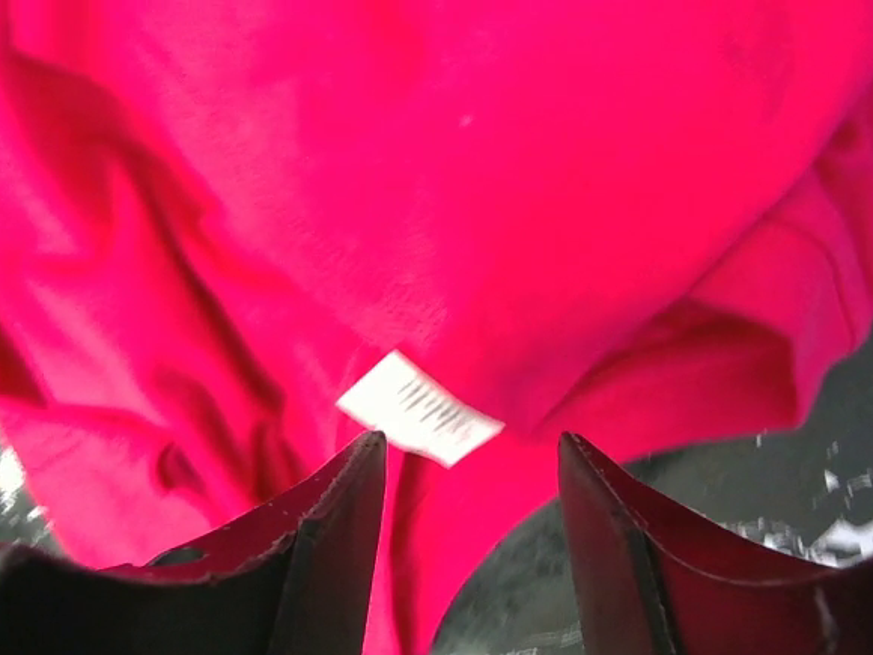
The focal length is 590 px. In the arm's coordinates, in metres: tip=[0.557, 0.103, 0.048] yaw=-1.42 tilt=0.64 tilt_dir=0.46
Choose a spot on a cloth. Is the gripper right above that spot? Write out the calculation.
Cloth: at (441, 196)
Going straight down, the gripper lands at: (484, 420)
Error right in the image ≈ -0.005 m
Error up in the image ≈ 0.059 m
Image right, in the arm's axes = (cos(yaw), sin(yaw)) = (cos(-1.42), sin(-1.42)) = (0.150, -0.989)
Image up, in the arm's axes = (-sin(yaw), cos(yaw)) = (0.989, 0.150)
Move = error right * image right + error up * image up = -0.005 * (0.150, -0.989) + 0.059 * (0.989, 0.150) = (0.058, 0.014) m
New position = tip + move = (0.557, 0.103) + (0.058, 0.014) = (0.615, 0.117) m
Length of the move = sqrt(0.058^2 + 0.014^2) = 0.060 m
Lined up (within 0.02 m)? 0.060 >= 0.02, so no
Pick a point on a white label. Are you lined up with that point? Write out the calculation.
White label: at (419, 407)
Going straight down, the gripper lands at: (484, 420)
Error right in the image ≈ -0.017 m
Error up in the image ≈ 0.005 m
Image right, in the arm's axes = (cos(yaw), sin(yaw)) = (cos(-1.42), sin(-1.42)) = (0.150, -0.989)
Image up, in the arm's axes = (-sin(yaw), cos(yaw)) = (0.989, 0.150)
Move = error right * image right + error up * image up = -0.017 * (0.150, -0.989) + 0.005 * (0.989, 0.150) = (0.002, 0.018) m
New position = tip + move = (0.557, 0.103) + (0.002, 0.018) = (0.559, 0.121) m
Length of the move = sqrt(0.002^2 + 0.018^2) = 0.018 m
Lined up (within 0.02 m)? 0.018 < 0.02, so yes
